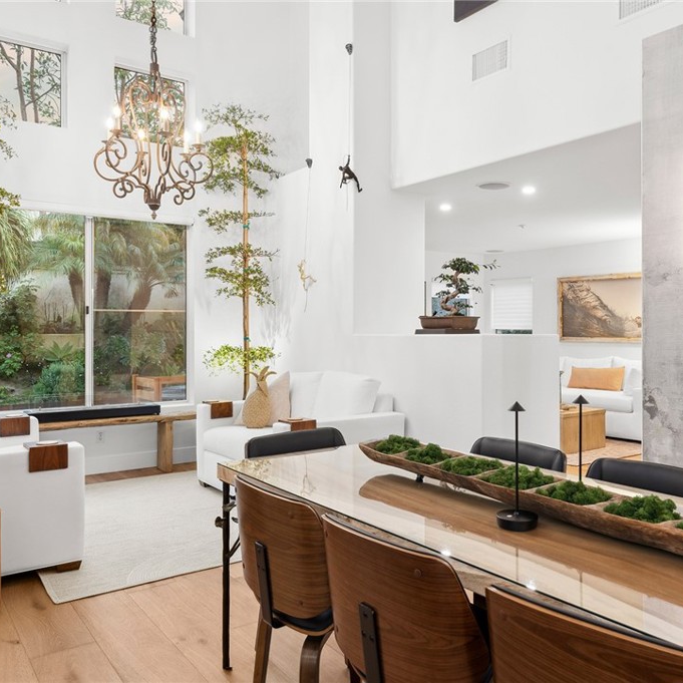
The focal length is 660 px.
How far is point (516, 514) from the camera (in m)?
1.65
